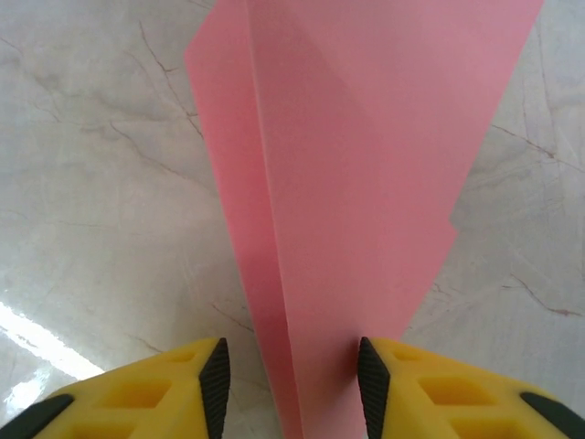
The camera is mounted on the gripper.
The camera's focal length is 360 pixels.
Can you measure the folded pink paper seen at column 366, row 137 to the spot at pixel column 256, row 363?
7.5cm

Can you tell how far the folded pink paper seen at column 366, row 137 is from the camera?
11.1cm

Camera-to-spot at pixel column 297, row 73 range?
10.9cm

